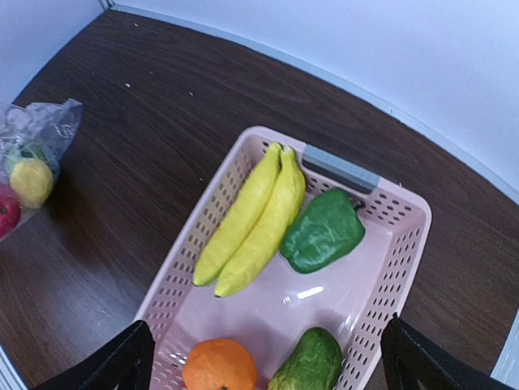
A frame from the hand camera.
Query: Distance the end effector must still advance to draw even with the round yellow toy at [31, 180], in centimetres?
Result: 20.3 cm
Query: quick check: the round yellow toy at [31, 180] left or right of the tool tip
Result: left
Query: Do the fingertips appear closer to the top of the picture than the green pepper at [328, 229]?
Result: no
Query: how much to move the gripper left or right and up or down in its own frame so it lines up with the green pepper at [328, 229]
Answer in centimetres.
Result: right by 6.0 cm / down by 4.7 cm
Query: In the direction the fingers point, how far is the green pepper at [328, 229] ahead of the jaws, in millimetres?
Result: 159 mm
